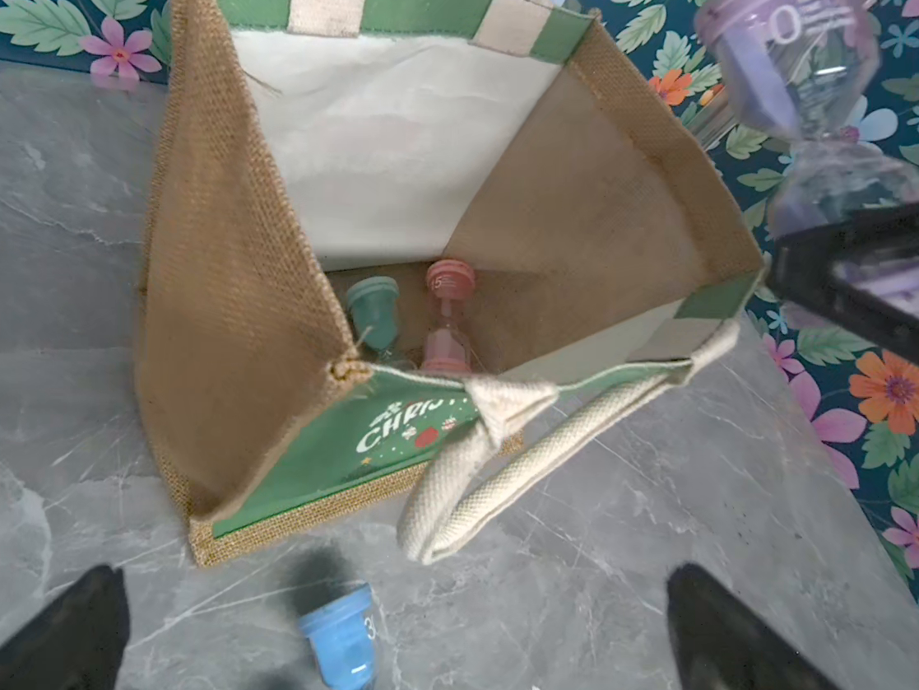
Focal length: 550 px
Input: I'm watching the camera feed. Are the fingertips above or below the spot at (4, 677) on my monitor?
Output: above
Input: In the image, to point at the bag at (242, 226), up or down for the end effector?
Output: up
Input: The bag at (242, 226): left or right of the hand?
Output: left
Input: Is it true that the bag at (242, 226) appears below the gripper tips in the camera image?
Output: no
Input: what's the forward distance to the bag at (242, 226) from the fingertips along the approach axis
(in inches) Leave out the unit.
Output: 3.9
